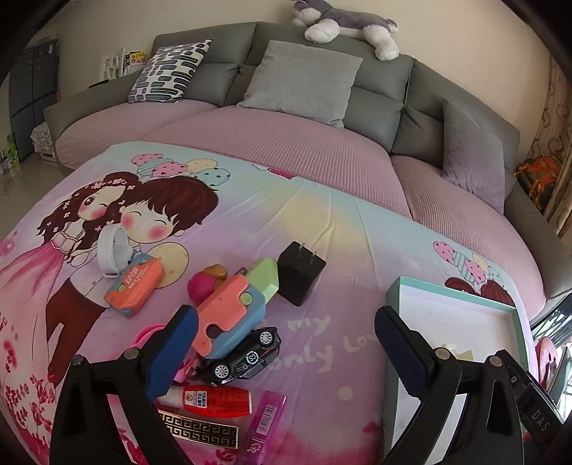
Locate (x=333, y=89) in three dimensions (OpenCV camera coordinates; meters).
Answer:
(0.179, -0.577, 0.644)

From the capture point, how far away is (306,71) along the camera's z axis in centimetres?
62.6

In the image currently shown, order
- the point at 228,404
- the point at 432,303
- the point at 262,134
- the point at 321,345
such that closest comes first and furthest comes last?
the point at 228,404 → the point at 321,345 → the point at 432,303 → the point at 262,134

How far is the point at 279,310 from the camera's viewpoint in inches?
8.24

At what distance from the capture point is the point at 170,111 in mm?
662

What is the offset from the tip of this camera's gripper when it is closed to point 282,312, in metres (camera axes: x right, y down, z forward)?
(-0.002, 0.030, 0.077)

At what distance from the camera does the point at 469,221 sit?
17.11 inches

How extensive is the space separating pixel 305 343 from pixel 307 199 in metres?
0.218

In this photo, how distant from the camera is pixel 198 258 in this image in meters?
0.228

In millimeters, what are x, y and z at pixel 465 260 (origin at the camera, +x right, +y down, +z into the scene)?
(340, 27, 311)

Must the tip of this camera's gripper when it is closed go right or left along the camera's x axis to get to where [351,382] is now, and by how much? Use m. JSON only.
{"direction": "right", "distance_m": 0.061}

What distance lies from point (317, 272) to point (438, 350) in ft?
0.427

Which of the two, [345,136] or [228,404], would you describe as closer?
[228,404]

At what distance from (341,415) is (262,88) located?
0.900m

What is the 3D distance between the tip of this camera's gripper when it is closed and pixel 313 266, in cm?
6.8

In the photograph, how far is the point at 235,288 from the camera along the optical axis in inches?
6.58

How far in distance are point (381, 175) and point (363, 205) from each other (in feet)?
0.677

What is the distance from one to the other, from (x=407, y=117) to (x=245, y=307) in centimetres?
100.6

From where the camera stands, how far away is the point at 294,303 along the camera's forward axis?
21.5 cm

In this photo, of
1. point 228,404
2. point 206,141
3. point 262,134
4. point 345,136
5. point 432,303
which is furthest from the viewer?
point 345,136

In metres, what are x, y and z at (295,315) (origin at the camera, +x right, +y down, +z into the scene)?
(0.010, 0.068, 0.208)

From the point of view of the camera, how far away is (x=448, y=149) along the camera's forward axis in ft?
2.017

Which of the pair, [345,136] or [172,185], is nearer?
[172,185]

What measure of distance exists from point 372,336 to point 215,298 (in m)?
0.157

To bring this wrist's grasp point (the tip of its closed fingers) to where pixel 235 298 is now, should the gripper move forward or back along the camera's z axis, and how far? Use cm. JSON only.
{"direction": "forward", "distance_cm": 3.3}

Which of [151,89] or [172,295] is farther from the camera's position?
[151,89]

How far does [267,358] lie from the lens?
15.6 cm
